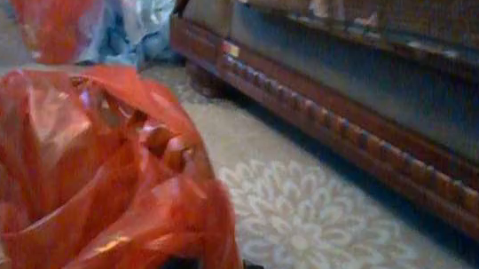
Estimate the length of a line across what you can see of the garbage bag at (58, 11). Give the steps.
Physical size: about 29.9 cm
Edges: (16, 12), (102, 10)
Size in pixels = sqrt((102 - 16)^2 + (12 - 10)^2) = 86 px
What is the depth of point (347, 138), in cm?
57.7
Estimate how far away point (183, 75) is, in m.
1.050
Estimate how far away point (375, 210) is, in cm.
61.5
